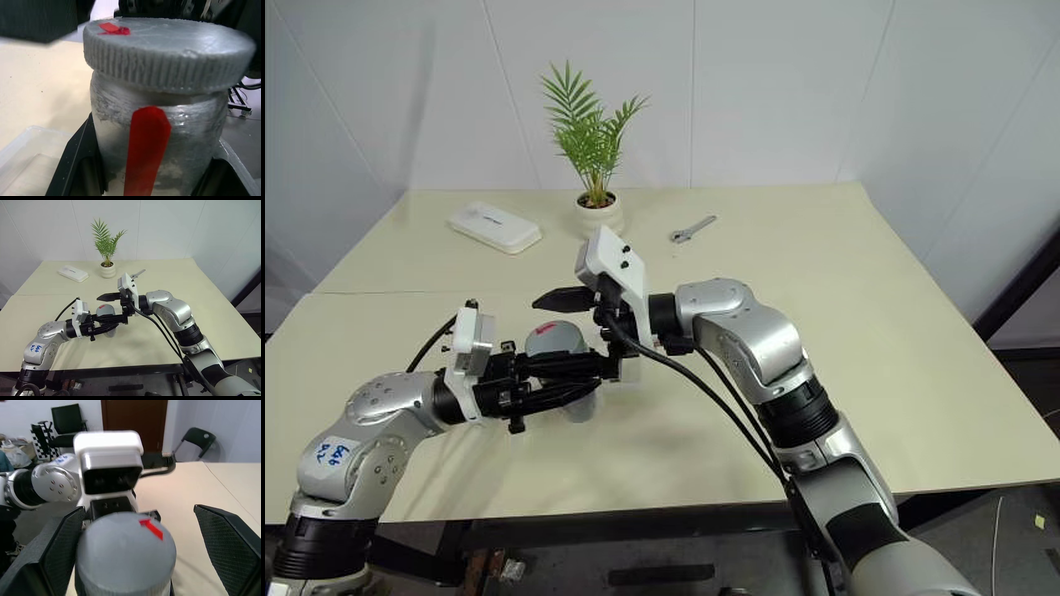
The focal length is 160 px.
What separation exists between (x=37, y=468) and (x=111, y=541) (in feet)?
0.64

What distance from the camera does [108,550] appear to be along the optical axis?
73 millimetres

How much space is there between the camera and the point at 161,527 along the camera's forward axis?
84 mm

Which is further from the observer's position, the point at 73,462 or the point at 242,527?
the point at 73,462

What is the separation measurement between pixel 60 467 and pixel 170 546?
18.1cm

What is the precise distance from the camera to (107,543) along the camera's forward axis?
7.6cm

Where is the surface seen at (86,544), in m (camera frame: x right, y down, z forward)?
(-0.020, 0.023, 0.077)

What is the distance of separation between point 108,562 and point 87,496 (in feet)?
0.29

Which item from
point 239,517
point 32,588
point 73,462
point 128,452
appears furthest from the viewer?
point 73,462

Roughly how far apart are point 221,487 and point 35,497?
493 millimetres

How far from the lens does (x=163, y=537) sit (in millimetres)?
79

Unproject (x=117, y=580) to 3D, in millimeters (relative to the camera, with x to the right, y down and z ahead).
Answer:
(-4, 33, 63)

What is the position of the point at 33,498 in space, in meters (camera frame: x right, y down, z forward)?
(-0.141, 0.001, 0.237)

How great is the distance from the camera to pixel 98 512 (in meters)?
0.13

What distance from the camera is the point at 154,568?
6.7cm

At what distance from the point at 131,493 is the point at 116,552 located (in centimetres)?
8.3

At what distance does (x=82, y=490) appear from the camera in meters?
0.14

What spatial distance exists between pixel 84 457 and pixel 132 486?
0.05 metres

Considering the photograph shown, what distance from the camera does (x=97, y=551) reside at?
7.3 centimetres

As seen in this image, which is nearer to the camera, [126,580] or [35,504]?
[126,580]

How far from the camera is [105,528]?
84 mm

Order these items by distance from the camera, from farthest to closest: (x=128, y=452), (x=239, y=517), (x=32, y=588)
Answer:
1. (x=128, y=452)
2. (x=239, y=517)
3. (x=32, y=588)

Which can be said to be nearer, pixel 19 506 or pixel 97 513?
pixel 97 513
